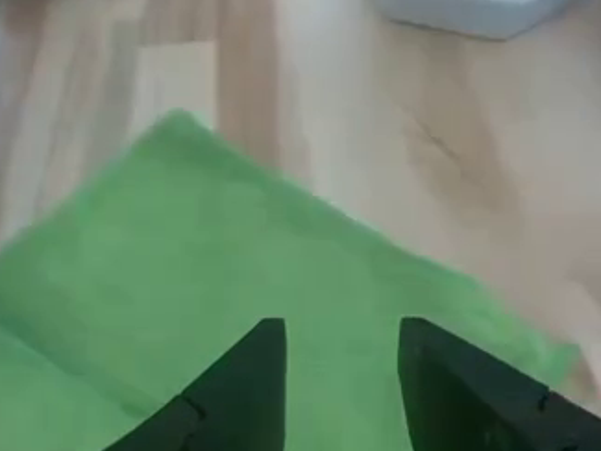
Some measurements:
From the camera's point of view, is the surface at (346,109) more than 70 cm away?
Nope

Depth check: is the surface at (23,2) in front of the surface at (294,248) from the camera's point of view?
Nope

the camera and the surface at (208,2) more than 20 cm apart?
Yep

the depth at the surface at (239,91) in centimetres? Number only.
31.1

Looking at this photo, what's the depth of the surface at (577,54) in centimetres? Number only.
31.9

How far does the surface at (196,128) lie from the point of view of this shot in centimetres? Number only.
29.5

